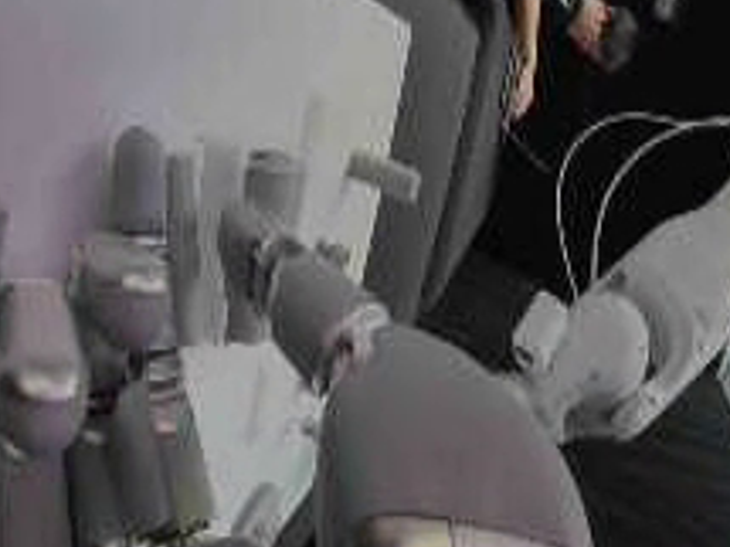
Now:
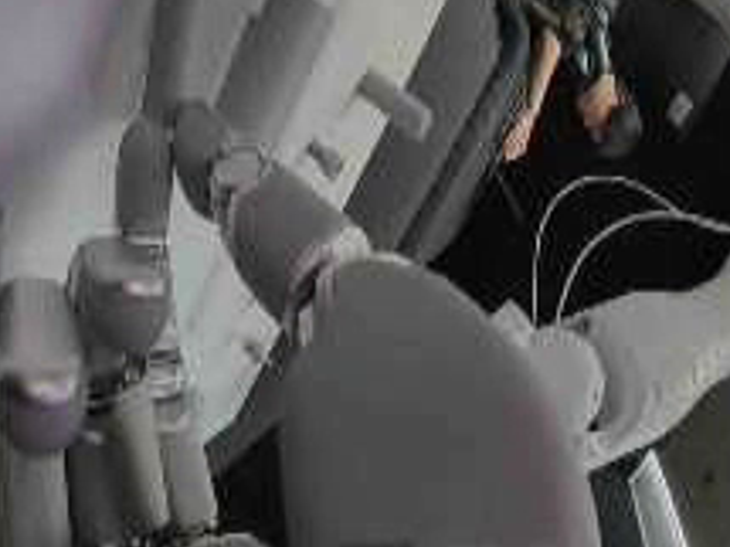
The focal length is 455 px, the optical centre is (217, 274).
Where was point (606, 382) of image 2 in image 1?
[650, 330]
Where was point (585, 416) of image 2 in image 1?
[637, 371]
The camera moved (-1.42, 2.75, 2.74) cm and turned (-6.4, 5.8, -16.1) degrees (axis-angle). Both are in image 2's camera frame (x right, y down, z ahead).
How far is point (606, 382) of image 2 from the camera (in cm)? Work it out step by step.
Match in image 1: (650, 330)
Lens distortion: too large to triangulate
Depth by eye ≈ 32.8 cm
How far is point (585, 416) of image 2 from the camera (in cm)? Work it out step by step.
Match in image 1: (637, 371)
Lens distortion: too large to triangulate
Depth by eye ≈ 31.5 cm
